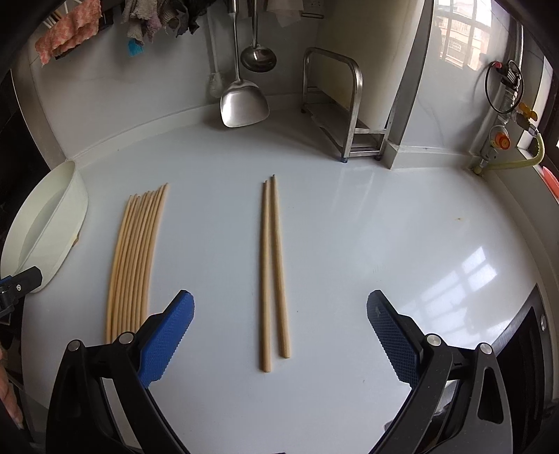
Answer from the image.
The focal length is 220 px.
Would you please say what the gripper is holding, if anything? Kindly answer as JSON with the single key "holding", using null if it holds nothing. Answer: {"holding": null}
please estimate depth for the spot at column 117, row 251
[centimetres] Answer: 23.0 cm
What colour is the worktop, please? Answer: White
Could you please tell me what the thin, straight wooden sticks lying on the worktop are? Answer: They are chopsticks.
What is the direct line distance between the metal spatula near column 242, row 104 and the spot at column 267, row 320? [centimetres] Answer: 37.5 cm
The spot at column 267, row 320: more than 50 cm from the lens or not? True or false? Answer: false
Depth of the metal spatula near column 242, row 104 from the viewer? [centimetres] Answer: 35.2 cm
